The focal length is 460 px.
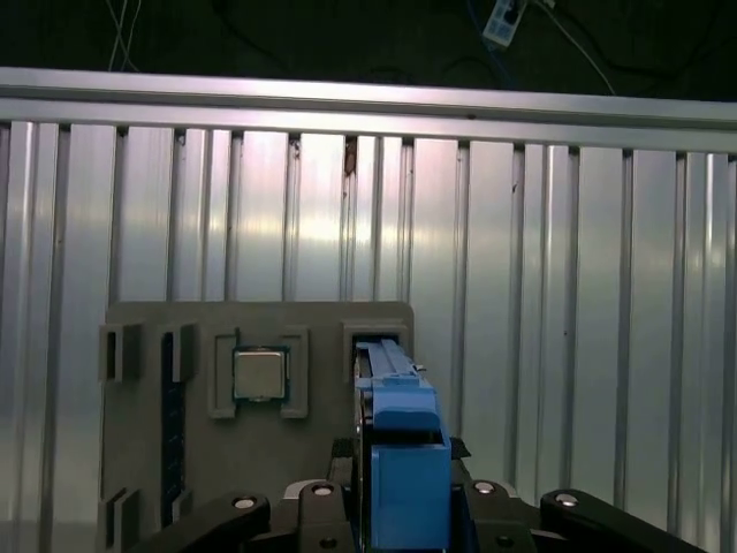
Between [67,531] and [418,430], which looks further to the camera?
[67,531]

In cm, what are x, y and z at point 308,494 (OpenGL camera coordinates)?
(-1.4, -5.1, -10.9)

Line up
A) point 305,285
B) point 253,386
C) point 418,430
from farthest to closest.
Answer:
point 305,285 > point 253,386 > point 418,430

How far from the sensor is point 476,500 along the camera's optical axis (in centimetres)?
10.7

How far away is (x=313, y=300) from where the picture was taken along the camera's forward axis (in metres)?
0.32

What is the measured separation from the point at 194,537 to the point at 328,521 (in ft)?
0.09

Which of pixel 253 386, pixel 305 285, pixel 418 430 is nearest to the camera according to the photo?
pixel 418 430

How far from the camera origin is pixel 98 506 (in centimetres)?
28.3

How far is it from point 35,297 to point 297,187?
0.20m

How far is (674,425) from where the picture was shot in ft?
1.07

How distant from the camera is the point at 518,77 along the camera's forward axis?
1181 millimetres

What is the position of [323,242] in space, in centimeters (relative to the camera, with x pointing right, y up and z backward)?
(-3.0, 2.7, -32.1)

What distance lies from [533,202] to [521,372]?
0.400ft

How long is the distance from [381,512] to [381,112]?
28.3cm

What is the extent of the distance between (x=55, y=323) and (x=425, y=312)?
0.26 metres

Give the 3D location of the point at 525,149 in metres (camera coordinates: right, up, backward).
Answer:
(0.115, 0.096, -0.328)

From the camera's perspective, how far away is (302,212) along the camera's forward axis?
1.052 feet

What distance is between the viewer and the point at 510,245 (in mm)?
328

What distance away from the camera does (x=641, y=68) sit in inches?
47.19

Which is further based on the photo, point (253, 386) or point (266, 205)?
point (266, 205)

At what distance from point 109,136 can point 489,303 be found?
29.2 centimetres

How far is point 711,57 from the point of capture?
1208 mm

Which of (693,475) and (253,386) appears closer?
(253,386)
